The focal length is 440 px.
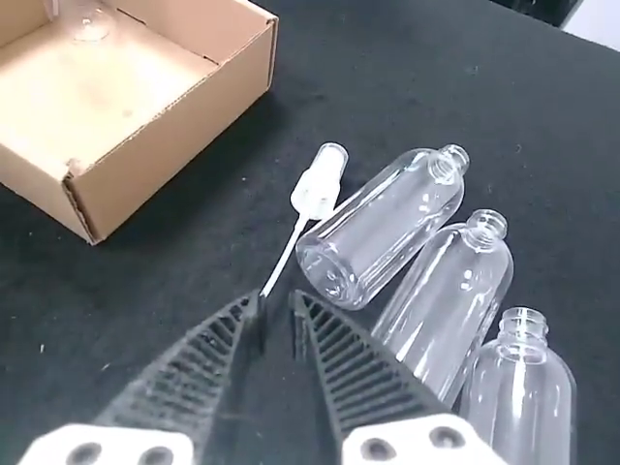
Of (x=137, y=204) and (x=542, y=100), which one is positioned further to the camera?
(x=542, y=100)

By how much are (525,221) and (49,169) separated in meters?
0.23

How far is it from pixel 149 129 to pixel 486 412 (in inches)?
6.91

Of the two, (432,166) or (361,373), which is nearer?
(361,373)

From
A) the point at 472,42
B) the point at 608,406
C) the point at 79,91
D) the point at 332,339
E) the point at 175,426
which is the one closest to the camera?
the point at 175,426

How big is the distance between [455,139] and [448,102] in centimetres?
3.0

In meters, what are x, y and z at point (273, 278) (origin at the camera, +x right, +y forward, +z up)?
(-0.014, 0.201, -0.022)

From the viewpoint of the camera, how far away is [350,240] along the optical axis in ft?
0.60

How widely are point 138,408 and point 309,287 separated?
0.13 metres

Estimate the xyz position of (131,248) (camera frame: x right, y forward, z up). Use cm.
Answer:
(-8.1, 20.6, -0.9)

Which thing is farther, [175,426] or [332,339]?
[332,339]

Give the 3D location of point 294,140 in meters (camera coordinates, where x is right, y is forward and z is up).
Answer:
(-0.005, 0.246, 0.050)

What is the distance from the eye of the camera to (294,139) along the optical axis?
24.6cm

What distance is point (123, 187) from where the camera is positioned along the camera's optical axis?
19.9 centimetres

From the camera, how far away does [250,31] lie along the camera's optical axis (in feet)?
0.77

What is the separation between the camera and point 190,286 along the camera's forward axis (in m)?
0.20

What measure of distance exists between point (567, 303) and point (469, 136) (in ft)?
0.35

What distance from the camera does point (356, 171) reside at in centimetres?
23.9

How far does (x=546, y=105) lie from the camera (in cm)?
28.0

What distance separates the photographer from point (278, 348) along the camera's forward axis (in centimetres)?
19.1

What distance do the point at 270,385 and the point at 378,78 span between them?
0.19 m

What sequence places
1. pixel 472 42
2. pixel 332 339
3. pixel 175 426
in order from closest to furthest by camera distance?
1. pixel 175 426
2. pixel 332 339
3. pixel 472 42

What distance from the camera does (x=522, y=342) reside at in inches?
6.80
